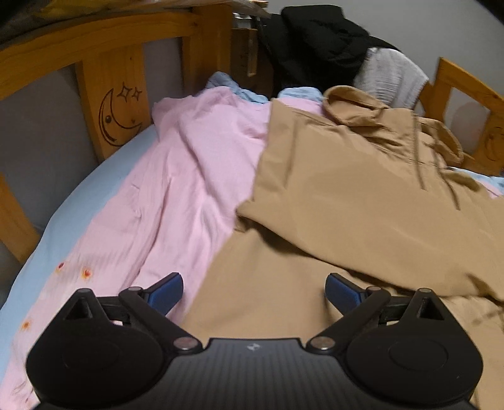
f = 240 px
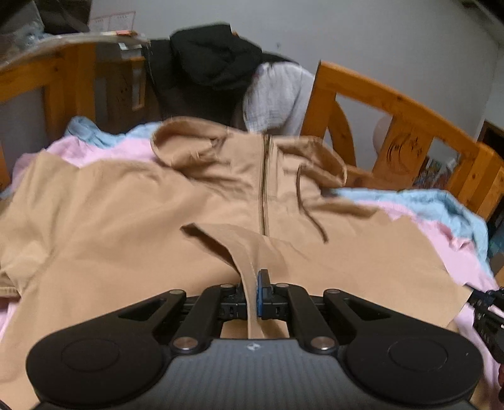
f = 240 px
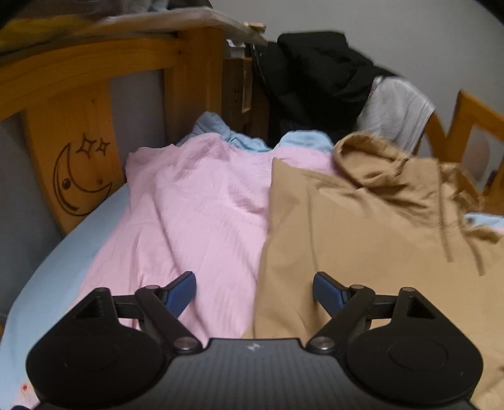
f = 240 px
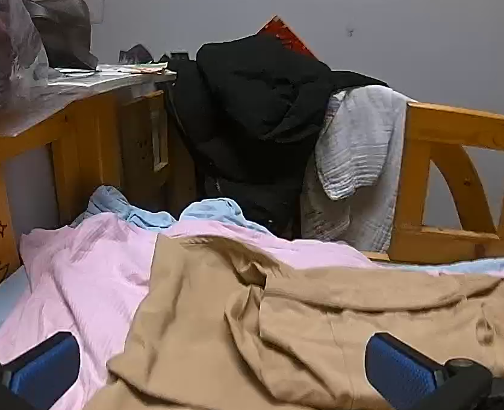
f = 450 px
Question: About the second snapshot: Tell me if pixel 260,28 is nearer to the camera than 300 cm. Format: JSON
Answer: {"result": true}

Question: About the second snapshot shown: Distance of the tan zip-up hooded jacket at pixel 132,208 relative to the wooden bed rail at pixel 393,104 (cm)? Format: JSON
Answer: {"result_cm": 50.0}

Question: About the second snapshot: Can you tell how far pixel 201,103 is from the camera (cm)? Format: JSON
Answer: {"result_cm": 62.9}

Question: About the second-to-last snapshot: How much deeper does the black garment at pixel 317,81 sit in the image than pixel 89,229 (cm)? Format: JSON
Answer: {"result_cm": 31.7}

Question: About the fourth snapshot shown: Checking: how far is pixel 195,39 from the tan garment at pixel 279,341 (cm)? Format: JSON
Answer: {"result_cm": 210.0}

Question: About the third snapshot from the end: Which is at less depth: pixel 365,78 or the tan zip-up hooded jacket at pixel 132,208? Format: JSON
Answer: {"result": "tan zip-up hooded jacket at pixel 132,208"}

